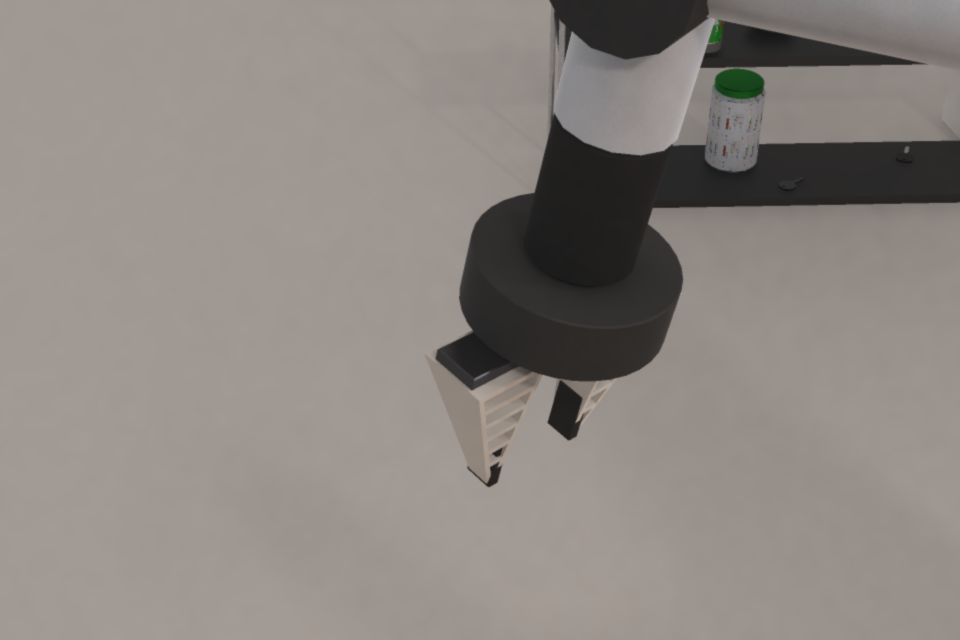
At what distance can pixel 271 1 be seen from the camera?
2977 millimetres

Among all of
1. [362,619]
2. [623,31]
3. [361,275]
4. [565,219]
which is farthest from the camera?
[361,275]

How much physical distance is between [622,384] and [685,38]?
5.095 feet

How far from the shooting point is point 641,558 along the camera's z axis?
1752 millimetres

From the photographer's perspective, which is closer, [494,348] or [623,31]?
[623,31]

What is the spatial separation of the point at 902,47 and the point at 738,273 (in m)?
1.82

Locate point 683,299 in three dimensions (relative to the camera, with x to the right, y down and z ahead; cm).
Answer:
(30.2, -3.0, 216.5)

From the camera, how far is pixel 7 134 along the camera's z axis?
255.5 centimetres

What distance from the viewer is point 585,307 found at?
0.53 m

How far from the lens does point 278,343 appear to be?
208.4 cm

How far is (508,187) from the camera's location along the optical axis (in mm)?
2412

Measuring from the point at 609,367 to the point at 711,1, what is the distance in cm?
15.0

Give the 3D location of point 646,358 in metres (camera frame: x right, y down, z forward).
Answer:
(0.063, 0.015, 0.551)

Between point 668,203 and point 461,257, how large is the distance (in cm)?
36.1

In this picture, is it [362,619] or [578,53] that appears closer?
[578,53]

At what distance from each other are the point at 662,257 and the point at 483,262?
7.3 centimetres

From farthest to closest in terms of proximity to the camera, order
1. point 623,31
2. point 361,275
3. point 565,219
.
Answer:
point 361,275, point 565,219, point 623,31

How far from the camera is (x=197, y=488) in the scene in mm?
1850

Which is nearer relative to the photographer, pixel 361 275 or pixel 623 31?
pixel 623 31

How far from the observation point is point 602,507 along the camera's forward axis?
1820mm

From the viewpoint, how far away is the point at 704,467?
1877 mm

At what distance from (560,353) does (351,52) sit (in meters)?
2.34

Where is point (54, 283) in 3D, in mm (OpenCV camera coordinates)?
(-643, -55, 2202)
